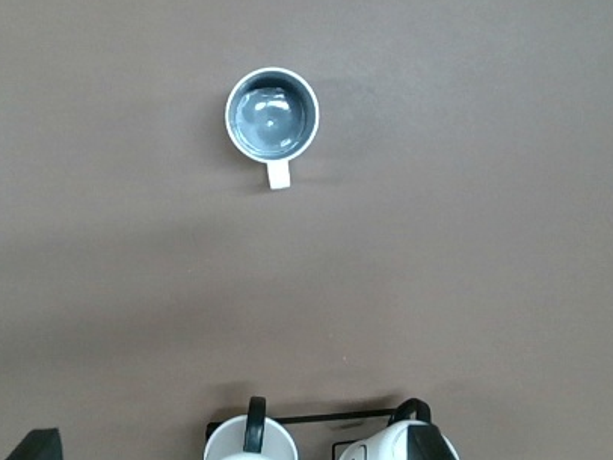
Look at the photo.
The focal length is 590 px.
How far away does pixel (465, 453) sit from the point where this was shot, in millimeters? 676
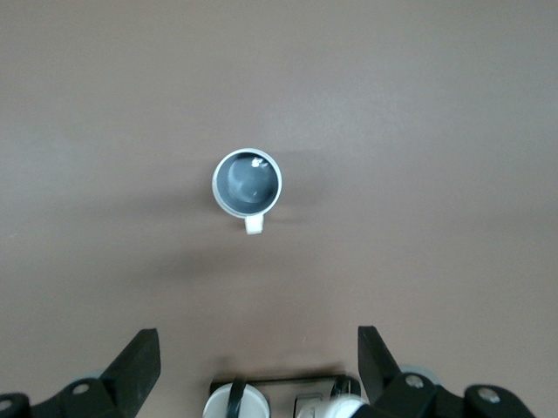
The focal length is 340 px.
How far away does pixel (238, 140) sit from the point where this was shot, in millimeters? 496
